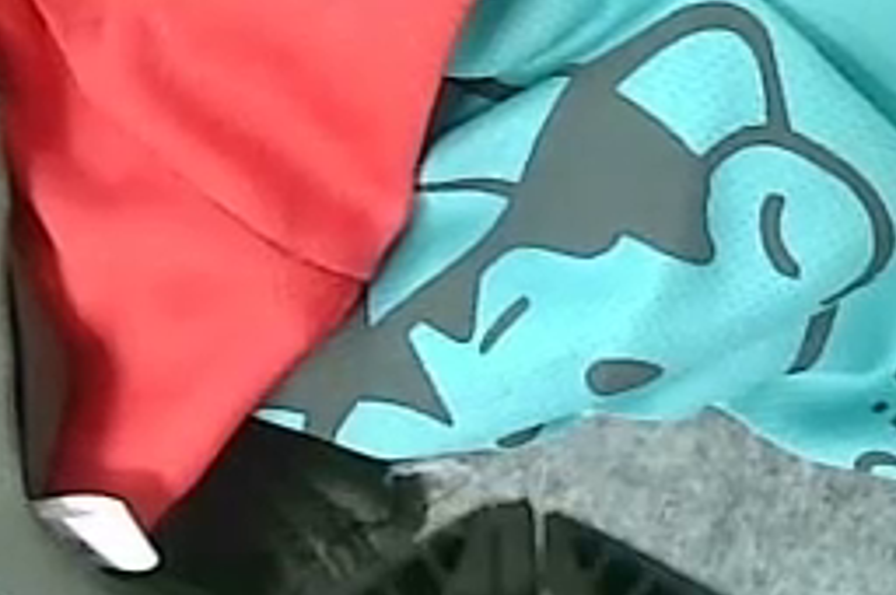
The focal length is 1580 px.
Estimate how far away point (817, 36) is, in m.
0.195
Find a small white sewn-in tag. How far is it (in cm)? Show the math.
Pixel: (96, 519)
Endpoints: (63, 497), (156, 565)
Size in the image = √((156 − 63)² + (565 − 497)²) = 115 px
Physical size ≈ 1.5 cm
Distance = focal length × physical size ÷ size in the image = 1580 × 1.5 ÷ 115 = 20.6 cm
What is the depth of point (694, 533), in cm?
25.7
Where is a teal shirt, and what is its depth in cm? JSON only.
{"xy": [841, 166], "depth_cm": 19.5}
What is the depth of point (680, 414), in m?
0.231
